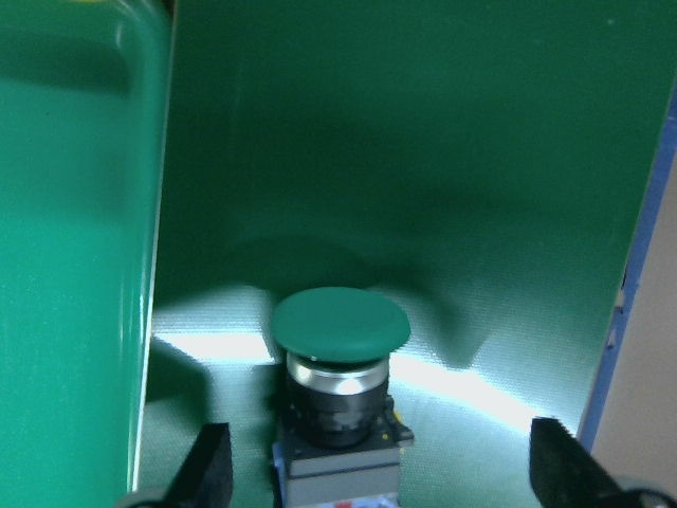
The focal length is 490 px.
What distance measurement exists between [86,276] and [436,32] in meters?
0.162

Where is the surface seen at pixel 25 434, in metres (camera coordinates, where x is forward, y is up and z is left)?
(0.211, -0.078, 0.136)

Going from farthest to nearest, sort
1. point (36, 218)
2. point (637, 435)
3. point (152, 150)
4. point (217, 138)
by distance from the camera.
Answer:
point (637, 435) > point (36, 218) > point (152, 150) > point (217, 138)

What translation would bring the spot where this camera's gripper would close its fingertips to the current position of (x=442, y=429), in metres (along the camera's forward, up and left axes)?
(0.006, -0.001, -0.023)

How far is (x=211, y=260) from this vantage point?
13.9 centimetres

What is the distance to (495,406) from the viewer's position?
0.167 m

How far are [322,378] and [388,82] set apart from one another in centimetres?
8.4

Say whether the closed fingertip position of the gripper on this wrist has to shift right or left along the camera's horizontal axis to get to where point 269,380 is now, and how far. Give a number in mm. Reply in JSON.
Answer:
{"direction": "left", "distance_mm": 34}

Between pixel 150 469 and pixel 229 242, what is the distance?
0.075 meters

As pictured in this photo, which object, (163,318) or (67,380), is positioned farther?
(67,380)

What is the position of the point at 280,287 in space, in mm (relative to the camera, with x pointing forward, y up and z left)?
(145, -10, 18)

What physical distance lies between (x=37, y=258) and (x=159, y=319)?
90mm

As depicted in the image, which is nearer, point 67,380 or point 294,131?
point 294,131

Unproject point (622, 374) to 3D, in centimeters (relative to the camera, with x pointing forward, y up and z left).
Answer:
(27.0, -6.6, -15.5)

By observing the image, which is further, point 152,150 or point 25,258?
point 25,258

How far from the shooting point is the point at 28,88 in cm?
18.1

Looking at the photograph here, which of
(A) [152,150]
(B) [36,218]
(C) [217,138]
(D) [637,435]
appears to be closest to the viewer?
(C) [217,138]

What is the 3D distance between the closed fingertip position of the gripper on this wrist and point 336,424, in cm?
2.6

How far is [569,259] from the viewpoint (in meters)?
0.159

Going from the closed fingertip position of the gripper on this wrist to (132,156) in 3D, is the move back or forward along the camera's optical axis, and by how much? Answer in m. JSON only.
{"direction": "forward", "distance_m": 0.033}

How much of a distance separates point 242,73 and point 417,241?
0.069 m

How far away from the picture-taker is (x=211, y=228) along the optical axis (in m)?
0.137

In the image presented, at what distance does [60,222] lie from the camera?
7.64 inches

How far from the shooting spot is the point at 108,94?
0.187m

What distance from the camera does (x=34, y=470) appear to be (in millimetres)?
215

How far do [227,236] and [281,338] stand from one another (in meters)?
0.033

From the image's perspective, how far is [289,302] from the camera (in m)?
0.146
